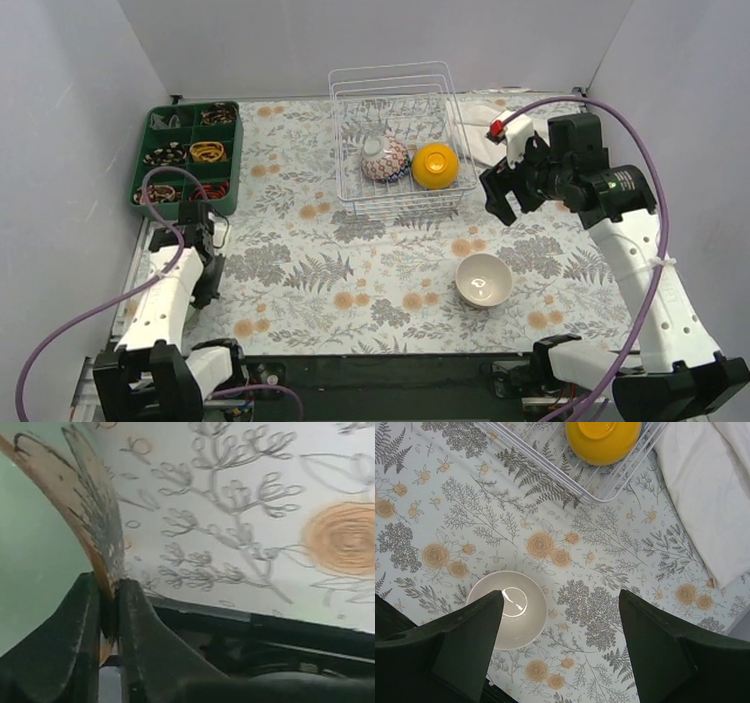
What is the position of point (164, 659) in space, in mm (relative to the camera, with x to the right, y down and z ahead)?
(-4, 16, 86)

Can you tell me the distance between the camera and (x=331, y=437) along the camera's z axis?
16.8 centimetres

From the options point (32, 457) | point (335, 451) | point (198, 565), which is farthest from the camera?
point (198, 565)

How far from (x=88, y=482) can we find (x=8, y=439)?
27mm

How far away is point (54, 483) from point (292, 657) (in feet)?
0.552

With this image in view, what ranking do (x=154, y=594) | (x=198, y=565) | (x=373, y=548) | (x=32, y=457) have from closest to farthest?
(x=32, y=457) → (x=373, y=548) → (x=198, y=565) → (x=154, y=594)

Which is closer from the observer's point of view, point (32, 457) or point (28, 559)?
point (32, 457)

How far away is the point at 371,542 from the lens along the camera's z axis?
0.653 feet

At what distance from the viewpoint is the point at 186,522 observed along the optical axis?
8.22 inches

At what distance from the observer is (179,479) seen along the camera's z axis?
7.57 inches

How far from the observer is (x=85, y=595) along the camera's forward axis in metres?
0.121

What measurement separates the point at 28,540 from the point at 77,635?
102 millimetres

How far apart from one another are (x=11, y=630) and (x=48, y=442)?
9.5 cm

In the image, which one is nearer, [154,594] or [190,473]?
[190,473]

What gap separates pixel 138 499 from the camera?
0.670 ft

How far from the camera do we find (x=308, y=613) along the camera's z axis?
0.238m

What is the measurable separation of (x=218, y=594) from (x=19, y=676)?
0.171 meters

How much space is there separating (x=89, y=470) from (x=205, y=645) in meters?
0.069

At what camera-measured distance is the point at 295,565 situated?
21.6 centimetres

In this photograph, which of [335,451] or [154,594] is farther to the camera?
[154,594]

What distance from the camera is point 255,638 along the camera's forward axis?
0.257 metres

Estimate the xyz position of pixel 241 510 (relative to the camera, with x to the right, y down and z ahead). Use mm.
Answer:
(21, -21, 198)

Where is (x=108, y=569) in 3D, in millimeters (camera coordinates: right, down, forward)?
(-21, 2, 130)
